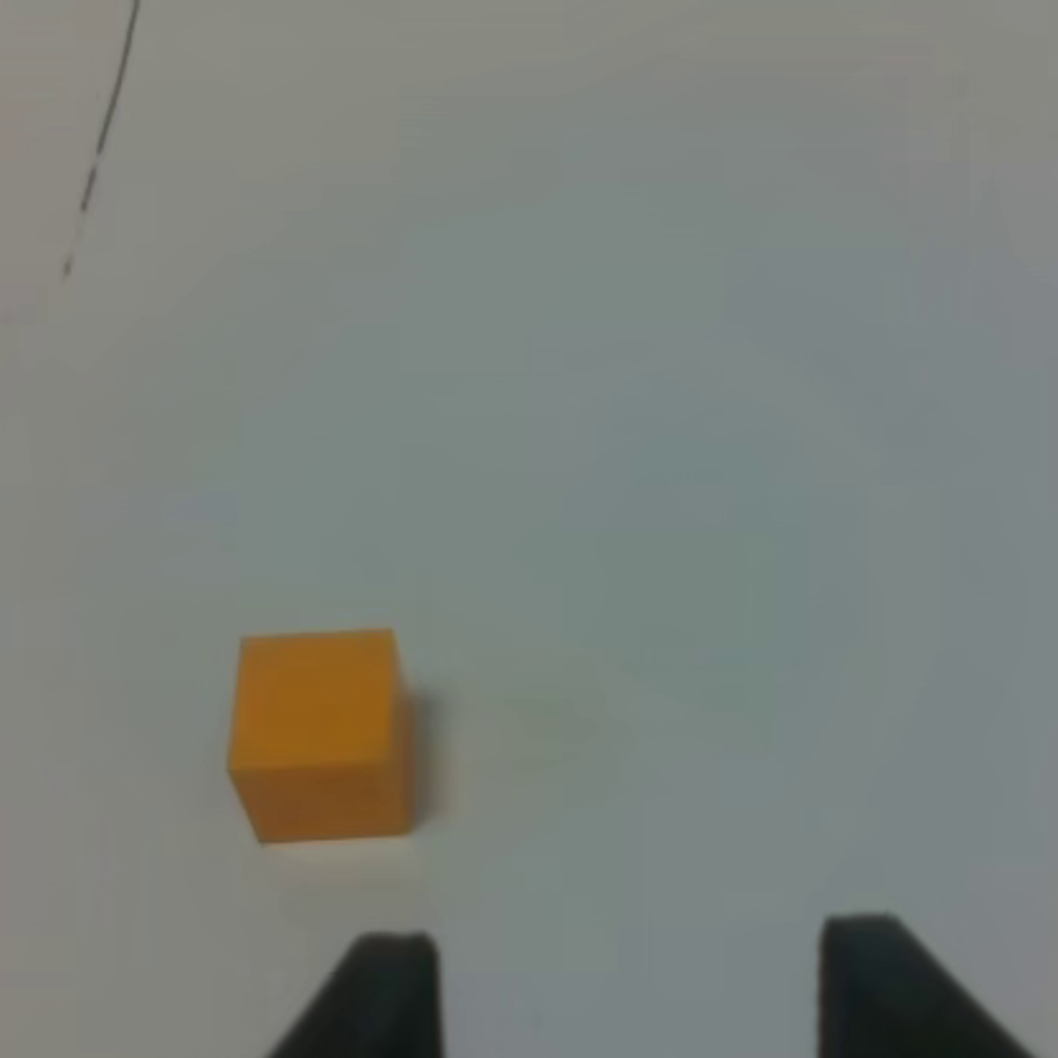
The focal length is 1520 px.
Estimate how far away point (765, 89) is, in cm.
60.5
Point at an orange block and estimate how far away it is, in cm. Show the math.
Position in the image: (325, 732)
Opposite edges: (315, 634), (326, 839)
Size in the image = sqrt((326 - 315)^2 + (839 - 634)^2) = 205 px
Physical size: about 5.3 cm
Depth = focal length * physical size / size in the image = 1520 * 5.3 / 205 = 39.3 cm
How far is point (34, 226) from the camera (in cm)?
57.1
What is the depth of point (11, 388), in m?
0.516
